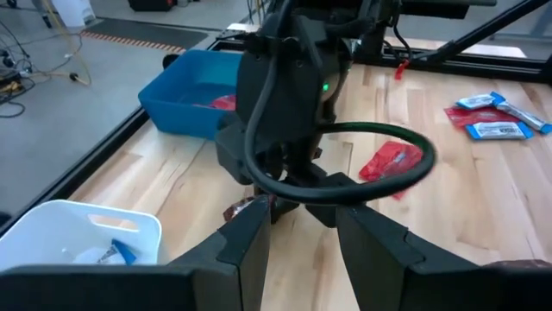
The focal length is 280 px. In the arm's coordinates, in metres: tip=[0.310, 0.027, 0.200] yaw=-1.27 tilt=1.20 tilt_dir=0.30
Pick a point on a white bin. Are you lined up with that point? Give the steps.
White bin: at (54, 232)
Where the gripper would land if lowered straight down: below the image
Error right in the image: about -0.239 m
Error up in the image: about 0.092 m
Image right, in the arm's axes = (cos(yaw), sin(yaw)) = (cos(-1.27), sin(-1.27)) = (0.296, -0.955)
Image up, in the arm's axes = (-sin(yaw), cos(yaw)) = (0.955, 0.296)
Move = error right * image right + error up * image up = -0.239 * (0.296, -0.955) + 0.092 * (0.955, 0.296) = (0.017, 0.255) m
Goal = tip + move = (0.310, 0.027) + (0.017, 0.255) = (0.327, 0.282) m
Distance to move = sqrt(0.017^2 + 0.255^2) = 0.256 m
Lined up (within 0.02 m)? 0.256 >= 0.02, so no
